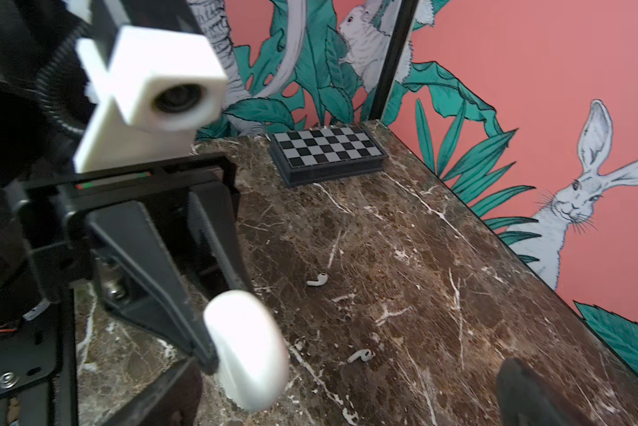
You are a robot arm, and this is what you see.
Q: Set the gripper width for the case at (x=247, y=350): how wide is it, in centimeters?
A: approximately 2.7 centimeters
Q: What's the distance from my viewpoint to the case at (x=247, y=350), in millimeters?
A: approximately 123 millimeters
